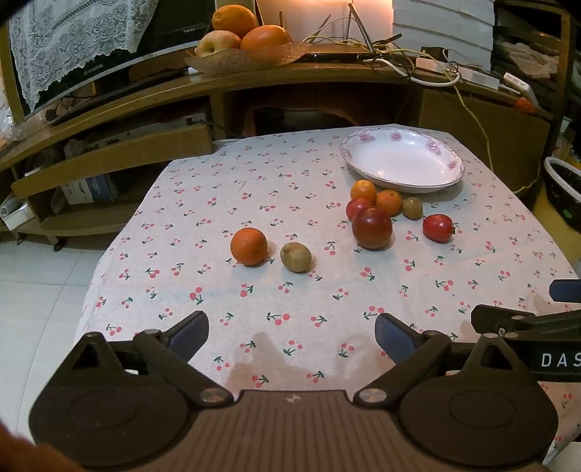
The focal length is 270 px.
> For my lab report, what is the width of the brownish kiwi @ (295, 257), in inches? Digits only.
1.1
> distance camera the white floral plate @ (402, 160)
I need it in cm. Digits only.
36.9
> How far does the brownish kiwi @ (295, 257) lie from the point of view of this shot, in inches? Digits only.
9.3
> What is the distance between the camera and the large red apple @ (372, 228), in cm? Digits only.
24.2
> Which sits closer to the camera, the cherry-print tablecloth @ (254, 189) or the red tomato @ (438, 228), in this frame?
red tomato
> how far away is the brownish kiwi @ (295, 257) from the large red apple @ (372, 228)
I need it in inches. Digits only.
3.0
